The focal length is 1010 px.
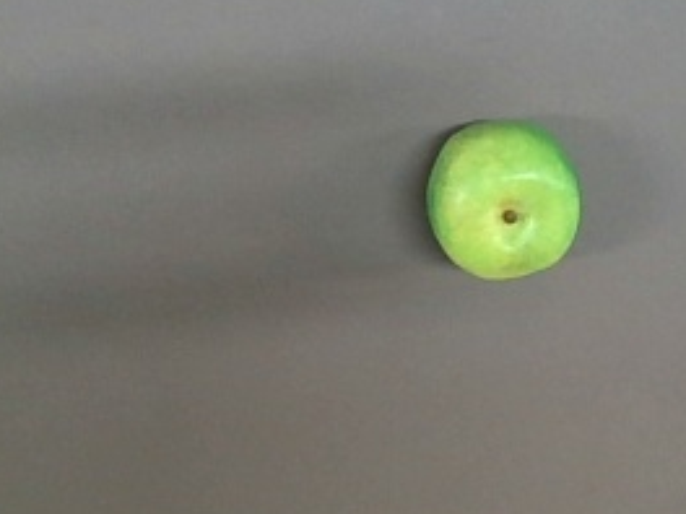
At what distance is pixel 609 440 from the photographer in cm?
60.1

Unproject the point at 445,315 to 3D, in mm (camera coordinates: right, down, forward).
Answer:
(60, 33, 579)

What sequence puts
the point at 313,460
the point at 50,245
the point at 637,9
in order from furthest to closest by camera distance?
the point at 313,460, the point at 50,245, the point at 637,9

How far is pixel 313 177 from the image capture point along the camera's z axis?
55.6 centimetres

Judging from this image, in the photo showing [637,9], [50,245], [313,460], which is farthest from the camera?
[313,460]

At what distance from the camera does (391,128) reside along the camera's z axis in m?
0.545

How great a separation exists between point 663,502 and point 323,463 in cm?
21.1

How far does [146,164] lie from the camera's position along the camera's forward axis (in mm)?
558

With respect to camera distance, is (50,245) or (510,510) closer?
(50,245)

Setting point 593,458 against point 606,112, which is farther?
point 593,458

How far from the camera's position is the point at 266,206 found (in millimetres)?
562

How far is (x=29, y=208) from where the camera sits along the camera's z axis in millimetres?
568

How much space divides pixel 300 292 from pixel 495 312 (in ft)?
0.368

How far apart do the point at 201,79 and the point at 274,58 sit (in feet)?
0.133

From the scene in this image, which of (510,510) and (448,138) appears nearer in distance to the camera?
(448,138)

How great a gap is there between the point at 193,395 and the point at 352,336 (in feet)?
0.329

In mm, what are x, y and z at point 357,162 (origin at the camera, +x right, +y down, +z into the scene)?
(9, -52, 552)

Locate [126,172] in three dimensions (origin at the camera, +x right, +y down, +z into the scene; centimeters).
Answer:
(-11.7, -4.7, 56.0)

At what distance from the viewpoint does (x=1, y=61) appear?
1.780ft

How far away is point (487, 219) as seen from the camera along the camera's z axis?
1.633 ft

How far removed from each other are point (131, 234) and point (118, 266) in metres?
0.020

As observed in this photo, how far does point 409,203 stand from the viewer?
55.9 centimetres
